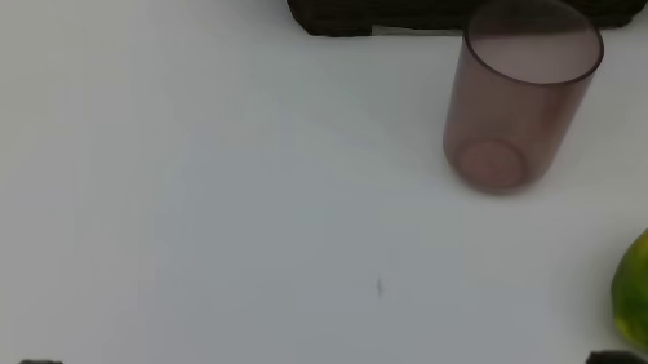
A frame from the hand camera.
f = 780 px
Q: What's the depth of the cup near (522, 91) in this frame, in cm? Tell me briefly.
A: Relative to the camera, the cup near (522, 91) sits at a depth of 36.9 centimetres.
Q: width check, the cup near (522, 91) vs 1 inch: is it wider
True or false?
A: True
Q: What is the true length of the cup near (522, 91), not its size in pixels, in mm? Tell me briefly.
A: At full length, the cup near (522, 91) measures close to 108 millimetres.
